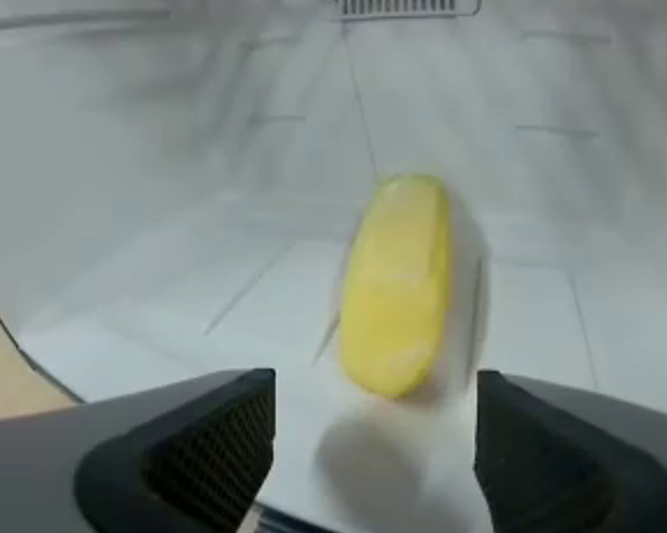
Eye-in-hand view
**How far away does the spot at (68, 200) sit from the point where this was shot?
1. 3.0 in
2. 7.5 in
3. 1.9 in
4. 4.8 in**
2

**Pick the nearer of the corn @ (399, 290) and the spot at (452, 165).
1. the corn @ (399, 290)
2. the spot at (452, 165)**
1

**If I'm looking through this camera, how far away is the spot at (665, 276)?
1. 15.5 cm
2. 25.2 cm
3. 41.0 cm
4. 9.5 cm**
1

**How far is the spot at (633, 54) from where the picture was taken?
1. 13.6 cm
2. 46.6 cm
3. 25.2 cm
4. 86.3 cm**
1

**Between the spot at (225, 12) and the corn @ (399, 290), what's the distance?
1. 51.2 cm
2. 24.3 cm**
2

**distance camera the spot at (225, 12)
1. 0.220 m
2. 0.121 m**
1

